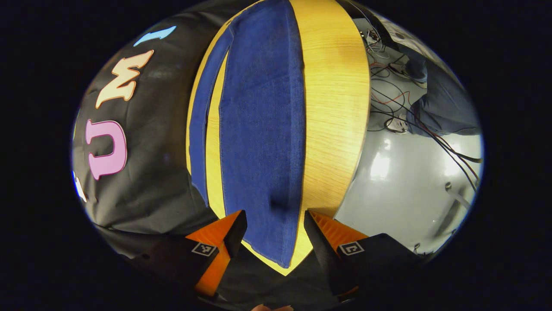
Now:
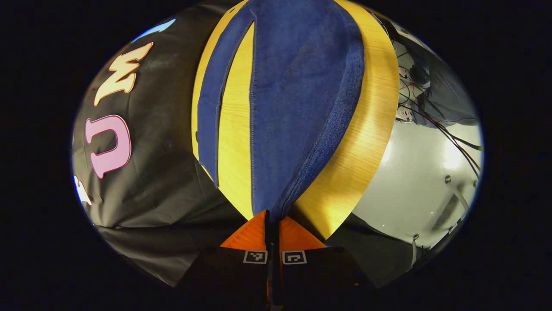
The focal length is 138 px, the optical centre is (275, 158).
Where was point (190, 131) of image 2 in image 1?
[184, 146]
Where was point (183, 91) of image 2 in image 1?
[179, 106]
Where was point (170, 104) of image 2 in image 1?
[166, 118]
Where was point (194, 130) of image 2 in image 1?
[187, 144]
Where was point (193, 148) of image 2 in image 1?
[187, 163]
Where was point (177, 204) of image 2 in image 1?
[169, 215]
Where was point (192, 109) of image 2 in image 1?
[187, 124]
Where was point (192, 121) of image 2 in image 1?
[186, 136]
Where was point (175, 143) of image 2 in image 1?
[169, 156]
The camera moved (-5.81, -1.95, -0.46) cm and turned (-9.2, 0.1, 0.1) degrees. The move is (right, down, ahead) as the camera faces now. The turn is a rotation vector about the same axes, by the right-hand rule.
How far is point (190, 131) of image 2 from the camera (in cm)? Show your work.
In image 1: (184, 146)
Lens distortion: too large to triangulate
Depth by eye: about 68.5 cm
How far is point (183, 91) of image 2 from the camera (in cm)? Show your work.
In image 1: (179, 106)
Lens distortion: too large to triangulate
Depth by eye: about 53.5 cm
